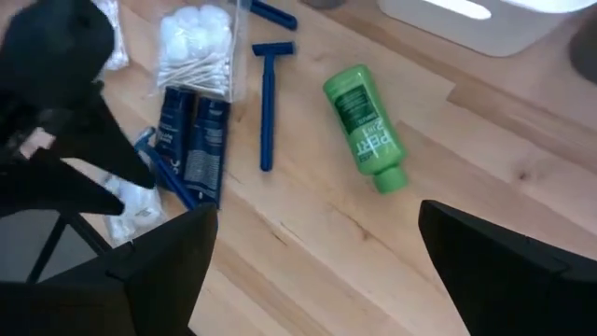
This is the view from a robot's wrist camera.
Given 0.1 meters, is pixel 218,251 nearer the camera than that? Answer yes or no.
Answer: no
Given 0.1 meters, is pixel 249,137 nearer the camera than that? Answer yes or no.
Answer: no
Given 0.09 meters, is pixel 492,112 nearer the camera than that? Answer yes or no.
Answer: no
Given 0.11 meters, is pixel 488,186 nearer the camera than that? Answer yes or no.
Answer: no
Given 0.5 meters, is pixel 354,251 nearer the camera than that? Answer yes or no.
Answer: yes
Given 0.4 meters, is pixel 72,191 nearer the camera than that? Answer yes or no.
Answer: yes
